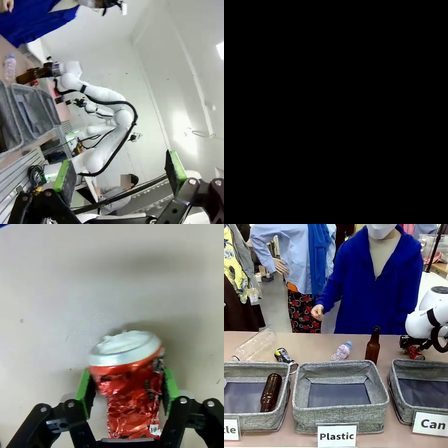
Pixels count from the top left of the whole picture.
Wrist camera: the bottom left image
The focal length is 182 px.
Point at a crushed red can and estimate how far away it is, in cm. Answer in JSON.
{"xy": [124, 358], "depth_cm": 11.5}
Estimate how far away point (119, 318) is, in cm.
14.9
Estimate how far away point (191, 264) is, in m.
0.142
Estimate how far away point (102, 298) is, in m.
0.146
